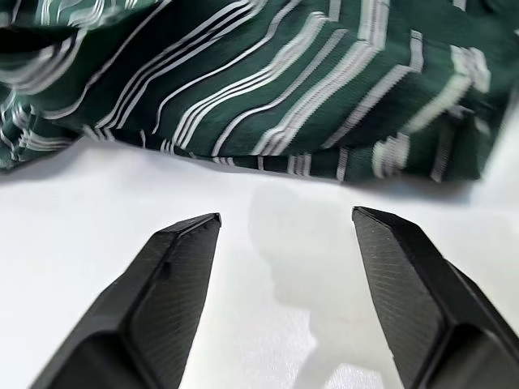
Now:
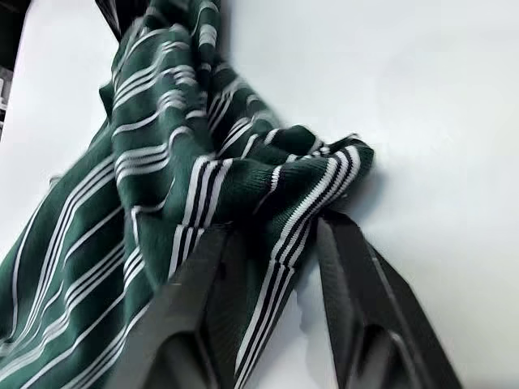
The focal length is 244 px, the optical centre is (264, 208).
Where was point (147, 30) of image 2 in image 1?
out of view
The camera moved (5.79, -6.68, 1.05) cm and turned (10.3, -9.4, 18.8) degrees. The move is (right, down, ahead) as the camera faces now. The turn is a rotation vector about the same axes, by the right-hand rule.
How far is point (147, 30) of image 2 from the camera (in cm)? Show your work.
Match in image 1: out of view, so can't triangulate
Estimated depth: about 15.0 cm
